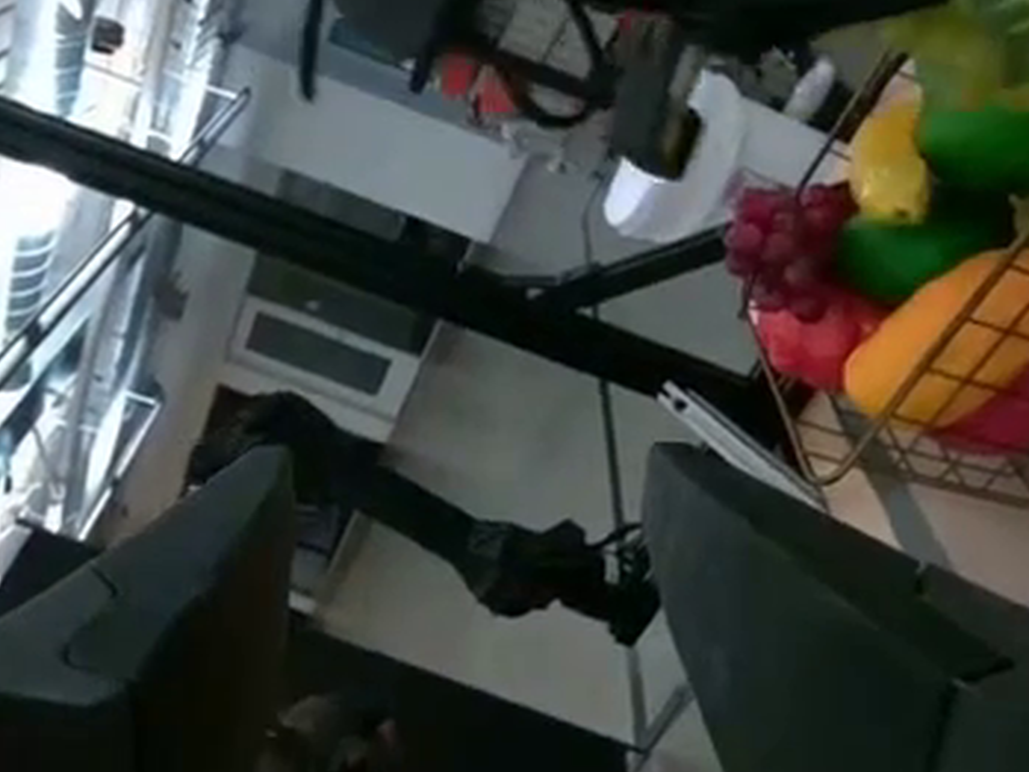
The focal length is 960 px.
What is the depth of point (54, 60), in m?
4.00
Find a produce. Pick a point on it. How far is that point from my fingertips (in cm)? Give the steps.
Where the fingertips would meet: at (467, 481), depth ≈ 10.9 cm
Produce: at (992, 331), depth ≈ 42.4 cm
Forward = object depth − fingertip depth = 42.4 − 10.9 = 31.5 cm
Right of the fingertips ≈ 26.6 cm
Down from the fingertips ≈ -1.3 cm
Straight-line distance = √(forward² + right² + down²) = √(31.5² + 26.6² + (-1.3)²) = 41.2 cm
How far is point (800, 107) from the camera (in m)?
2.52
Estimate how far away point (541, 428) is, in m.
4.38
